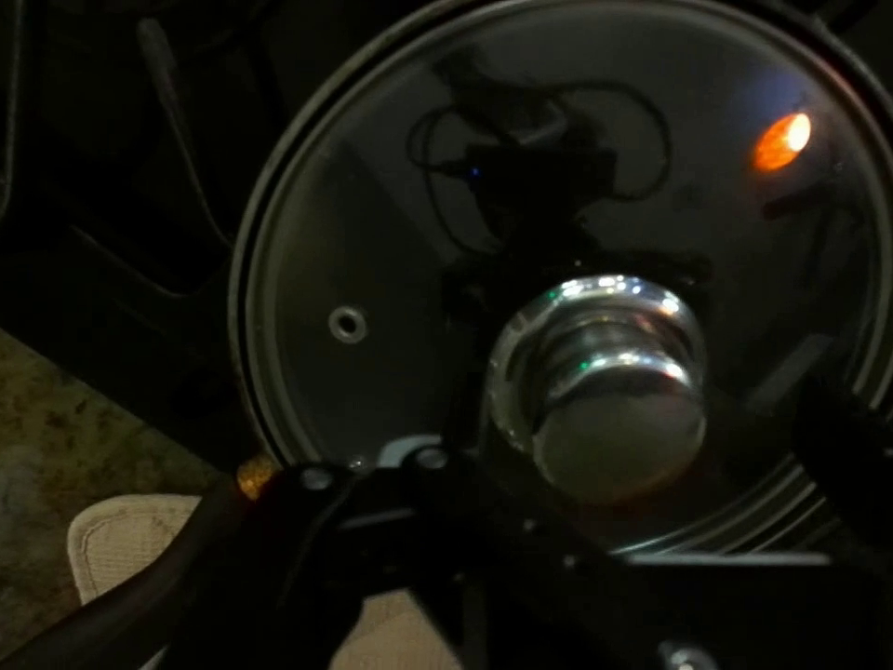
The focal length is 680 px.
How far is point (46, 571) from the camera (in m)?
0.349
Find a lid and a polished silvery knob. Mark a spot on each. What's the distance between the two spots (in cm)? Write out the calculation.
Lid: at (543, 142), depth ≈ 17.4 cm
Polished silvery knob: at (597, 352), depth ≈ 16.2 cm
Offset in the image plane ≈ 5.5 cm
Depth offset = 17.4 - 16.2 = 1.2 cm
Distance = sqrt(offset in the image plane^2 + depth offset^2) = sqrt(5.5^2 + 1.2^2) = 5.6 cm
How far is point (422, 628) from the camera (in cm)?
37.0
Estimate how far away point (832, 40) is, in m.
0.161
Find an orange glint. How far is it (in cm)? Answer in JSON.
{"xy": [783, 140], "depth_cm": 17.5}
